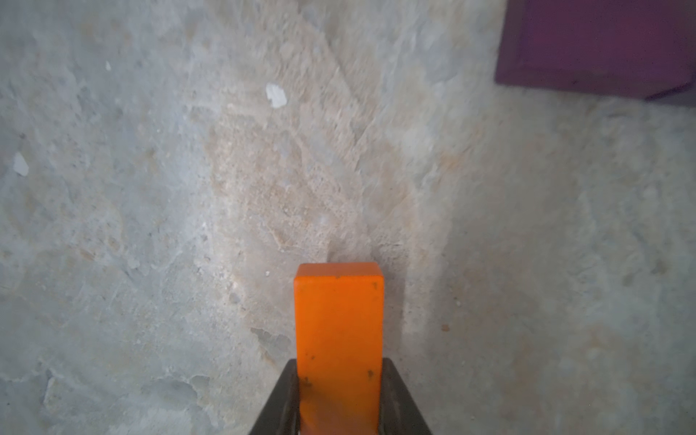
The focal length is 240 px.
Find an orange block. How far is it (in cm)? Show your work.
Position in the image: (339, 290)
Opposite edges: (297, 348), (381, 348)
Span in pixels = 381 − 297 = 84 px
Real span ≈ 2.8 cm
Depth = focal length × real span ÷ span in pixels = 240 × 2.8 ÷ 84 = 8.0 cm
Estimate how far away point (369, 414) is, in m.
0.09
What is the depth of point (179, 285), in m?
0.11
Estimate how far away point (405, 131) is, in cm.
10.2
